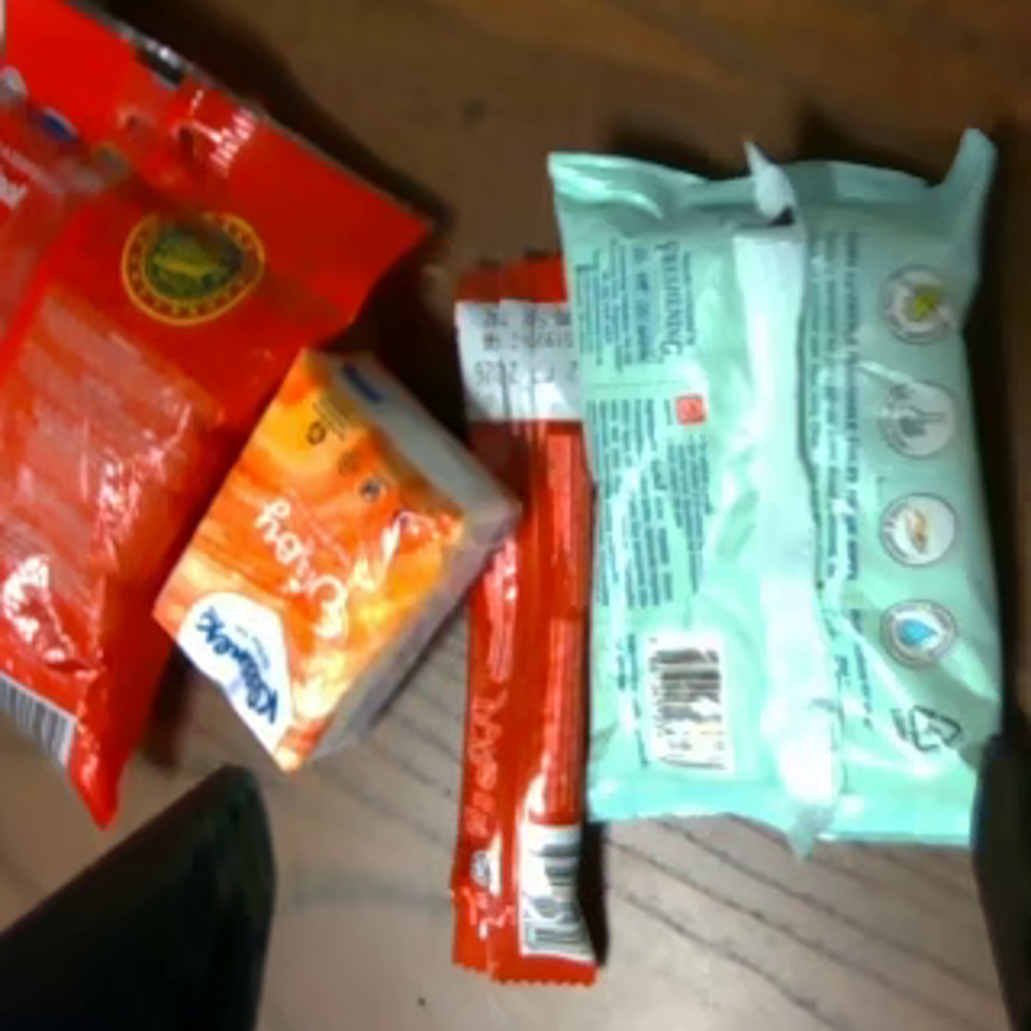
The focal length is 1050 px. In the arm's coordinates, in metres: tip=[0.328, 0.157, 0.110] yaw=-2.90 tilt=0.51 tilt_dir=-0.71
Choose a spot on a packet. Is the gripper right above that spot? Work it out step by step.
Packet: pixel (794, 607)
Spot straight below the gripper: (769, 642)
Error right in the image ≈ 0.005 m
Error up in the image ≈ 0.007 m
Image right, in the arm's axes = (cos(yaw), sin(yaw)) = (cos(-2.90), sin(-2.90)) = (-0.971, -0.239)
Image up, in the arm's axes = (-sin(yaw), cos(yaw)) = (0.239, -0.971)
Move = error right × image right + error up × image up = 0.005 × (-0.971, -0.239) + 0.007 × (0.239, -0.971) = (-0.003, -0.008) m
Goal = tip + move = (0.328, 0.157) + (-0.003, -0.008) = (0.325, 0.149) m
Distance to move = √((-0.003)² + (-0.008)²) = 0.009 m
Lined up (within 0.02 m)? 0.009 < 0.02, so yes
